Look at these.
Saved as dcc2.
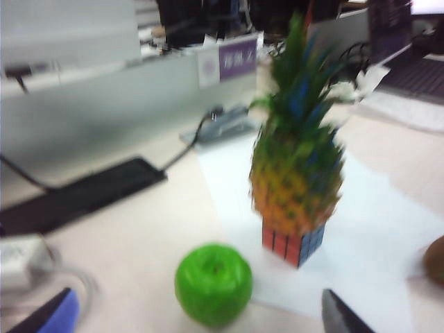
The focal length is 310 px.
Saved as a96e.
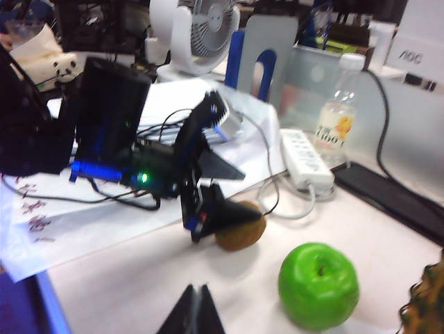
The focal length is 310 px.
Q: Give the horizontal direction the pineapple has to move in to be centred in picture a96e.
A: left
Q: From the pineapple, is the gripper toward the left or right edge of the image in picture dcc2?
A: left
